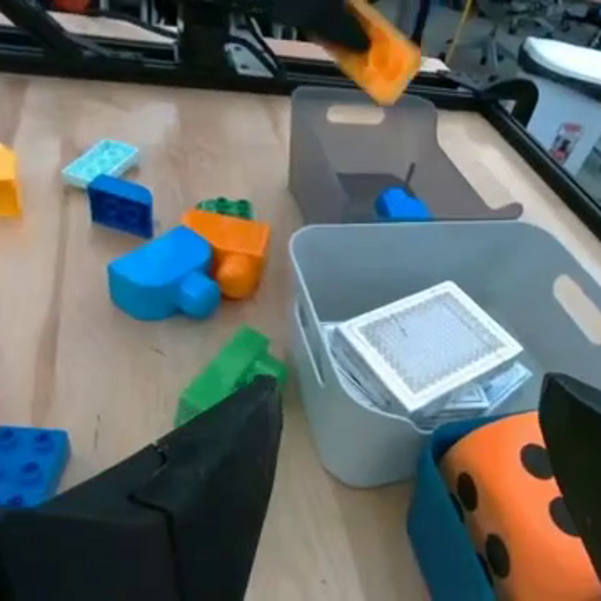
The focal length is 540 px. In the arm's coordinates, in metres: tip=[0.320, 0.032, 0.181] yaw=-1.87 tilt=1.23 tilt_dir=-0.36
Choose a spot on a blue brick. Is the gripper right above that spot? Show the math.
Blue brick: at (14, 481)
Going straight down, the gripper lands: below the image
Gap right in the image ≈ -0.140 m
Gap up in the image ≈ 0.059 m
Image right, in the arm's axes = (cos(yaw), sin(yaw)) = (cos(-1.87), sin(-1.87)) = (-0.295, -0.956)
Image up, in the arm's axes = (-sin(yaw), cos(yaw)) = (0.956, -0.295)
Move = gap right · image right + gap up · image up = -0.140 · (-0.295, -0.956) + 0.059 · (0.956, -0.295) = (0.098, 0.116) m
Target = tip + move = (0.320, 0.032) + (0.098, 0.116) = (0.418, 0.148) m
Distance to move = √(0.098² + 0.116²) = 0.152 m
Lined up (within 0.02 m)? 0.152 ≥ 0.02, so no
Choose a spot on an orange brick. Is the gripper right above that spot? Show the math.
Orange brick: at (237, 236)
Going straight down, the gripper lands: below the image
Gap right in the image ≈ -0.072 m
Gap up in the image ≈ 0.247 m
Image right, in the arm's axes = (cos(yaw), sin(yaw)) = (cos(-1.87), sin(-1.87)) = (-0.295, -0.956)
Image up, in the arm's axes = (-sin(yaw), cos(yaw)) = (0.956, -0.295)
Move = gap right · image right + gap up · image up = -0.072 · (-0.295, -0.956) + 0.247 · (0.956, -0.295) = (0.257, -0.004) m
Target = tip + move = (0.320, 0.032) + (0.257, -0.004) = (0.577, 0.028) m
Distance to move = √(0.257² + (-0.004)²) = 0.257 m
Lined up (within 0.02 m)? 0.257 ≥ 0.02, so no
